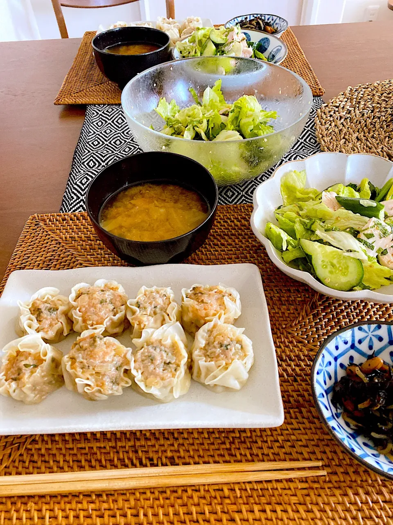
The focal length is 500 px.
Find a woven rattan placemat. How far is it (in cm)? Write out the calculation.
Position in the image: (109, 91)
Edges: (63, 83), (308, 62)
Apparent span = sqrt((308 - 63)^2 + (83 - 62)^2) = 246 px
Physical span: about 35.5 cm
Distance from the camera = focal length * physical span / apparent span = 500 * 35.5 / 246 = 72.2 cm
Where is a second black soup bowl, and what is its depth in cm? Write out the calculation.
Position in the image: (153, 174)
Edges: (86, 206), (217, 200)
Apparent span = sqrt((217 - 86)^2 + (206 - 200)^2) = 131 px
Physical span: about 12.5 cm
Distance from the camera = focal length * physical span / apparent span = 500 * 12.5 / 131 = 47.7 cm
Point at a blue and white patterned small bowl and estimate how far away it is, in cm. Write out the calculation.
Position in the image: (263, 46)
Edges: (173, 48), (286, 46)
Apparent span = sqrt((286 - 173)^2 + (48 - 46)^2) = 113 px
Physical span: about 16.0 cm
Distance from the camera = focal length * physical span / apparent span = 500 * 16.0 / 113 = 70.8 cm
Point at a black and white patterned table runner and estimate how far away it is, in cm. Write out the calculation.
Position in the image: (121, 144)
Edges: (75, 155), (318, 149)
Apparent span = sqrt((318 - 75)^2 + (155 - 149)^2) = 243 px
Physical span: about 29.7 cm
Distance from the camera = focal length * physical span / apparent span = 500 * 29.7 / 243 = 61.1 cm
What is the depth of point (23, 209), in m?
0.541
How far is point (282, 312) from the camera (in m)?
0.450
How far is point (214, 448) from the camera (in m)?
0.384
